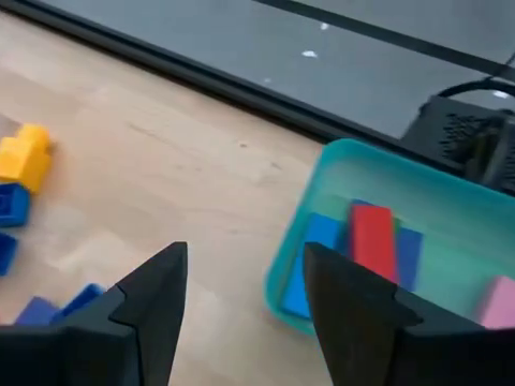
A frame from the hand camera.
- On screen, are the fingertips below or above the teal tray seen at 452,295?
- In the image, the fingertips are above the teal tray seen at 452,295.
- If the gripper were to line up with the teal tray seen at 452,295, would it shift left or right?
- For alignment with the teal tray seen at 452,295, the direction of travel is right.
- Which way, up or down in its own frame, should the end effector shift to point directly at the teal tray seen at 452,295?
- To aim directly at the teal tray seen at 452,295, the end effector must shift, in its own frame, down.
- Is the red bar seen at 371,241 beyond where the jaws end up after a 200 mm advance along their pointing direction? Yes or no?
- no
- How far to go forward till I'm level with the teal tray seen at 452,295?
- The axial distance from the jaws to the teal tray seen at 452,295 is 11.2 cm.
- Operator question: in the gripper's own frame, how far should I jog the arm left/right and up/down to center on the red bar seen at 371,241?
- The alignment correction needed for the red bar seen at 371,241 in the gripper's own frame is 9.4 cm to the right and 5.3 cm down.
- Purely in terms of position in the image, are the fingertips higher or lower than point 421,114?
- In the image, the fingertips appear lower than point 421,114.
